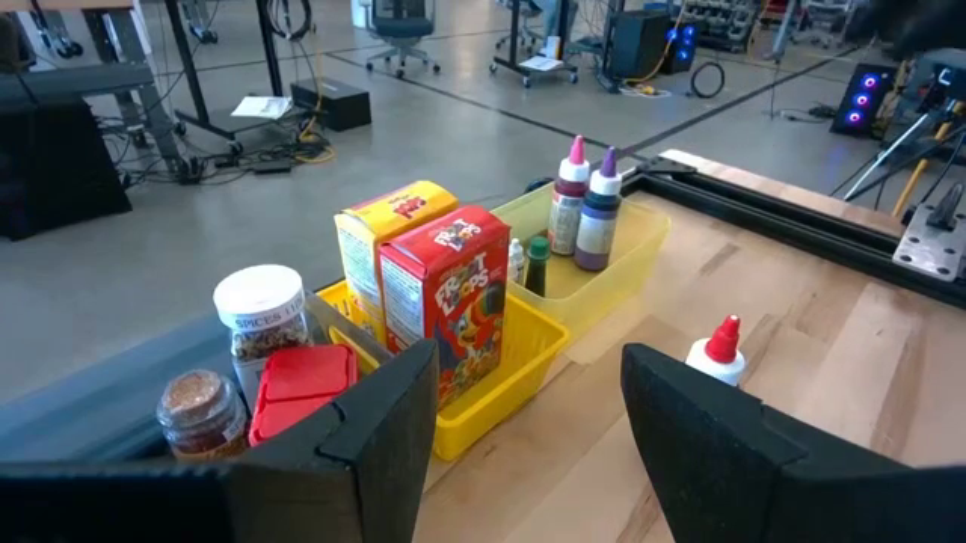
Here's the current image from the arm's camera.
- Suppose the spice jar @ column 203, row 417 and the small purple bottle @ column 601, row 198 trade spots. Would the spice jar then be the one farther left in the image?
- no
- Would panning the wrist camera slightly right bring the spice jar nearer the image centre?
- no
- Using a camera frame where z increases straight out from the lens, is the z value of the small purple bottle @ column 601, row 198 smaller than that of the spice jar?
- no
